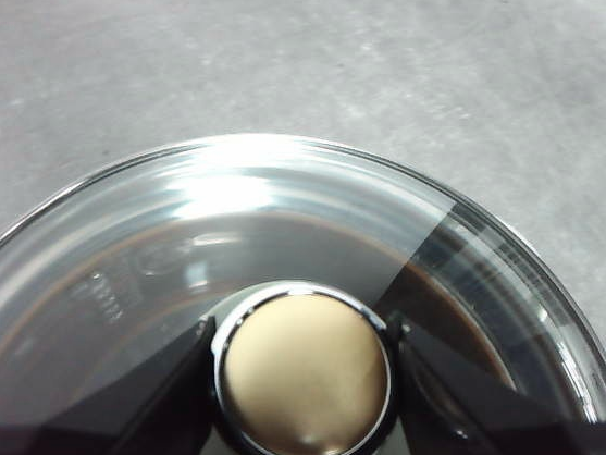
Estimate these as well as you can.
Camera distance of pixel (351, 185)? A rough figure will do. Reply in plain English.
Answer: Pixel (351, 185) sits 20 cm from the camera.
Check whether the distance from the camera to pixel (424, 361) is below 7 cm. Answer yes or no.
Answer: no
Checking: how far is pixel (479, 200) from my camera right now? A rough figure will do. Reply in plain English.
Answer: Seen from the camera, pixel (479, 200) lies at a depth of 40 cm.
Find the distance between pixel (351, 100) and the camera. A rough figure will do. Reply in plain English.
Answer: Pixel (351, 100) is at a depth of 45 cm.
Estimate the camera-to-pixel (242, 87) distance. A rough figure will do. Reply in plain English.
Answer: The camera sees pixel (242, 87) at a depth of 44 cm.
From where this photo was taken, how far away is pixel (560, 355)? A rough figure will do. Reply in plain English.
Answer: From the lens, pixel (560, 355) is about 17 cm away.
